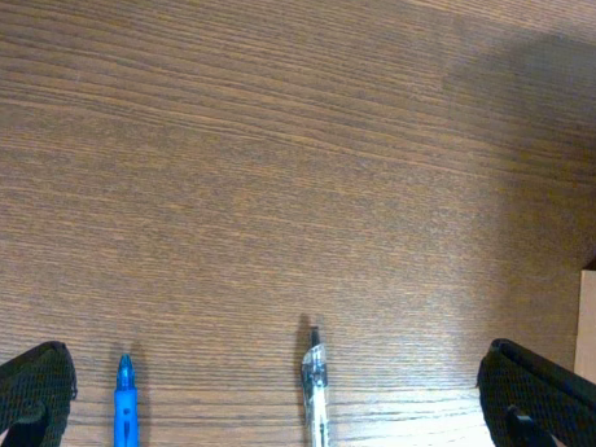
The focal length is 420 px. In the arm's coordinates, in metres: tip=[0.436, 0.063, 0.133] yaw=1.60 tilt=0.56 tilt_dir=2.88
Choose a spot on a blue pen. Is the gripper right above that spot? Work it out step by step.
Blue pen: pixel (125, 382)
Going straight down, the gripper lands at: (235, 293)
Error right in the picture ~ -0.056 m
Error up in the picture ~ -0.045 m
Picture right, in the arm's axes = (cos(yaw), sin(yaw)) = (cos(1.60), sin(1.60)) = (-0.029, 1.000)
Picture up, in the arm's axes = (-sin(yaw), cos(yaw)) = (-1.000, -0.029)
Move = error right * picture right + error up * picture up = -0.056 * (-0.029, 1.000) + (-0.045) * (-1.000, -0.029) = (0.047, -0.055) m
Goal = tip + move = (0.436, 0.063) + (0.047, -0.055) = (0.483, 0.008) m
Distance to move = sqrt(0.047**2 + (-0.055)**2) = 0.072 m
Lined up (within 0.02 m)? 0.072 >= 0.02, so no
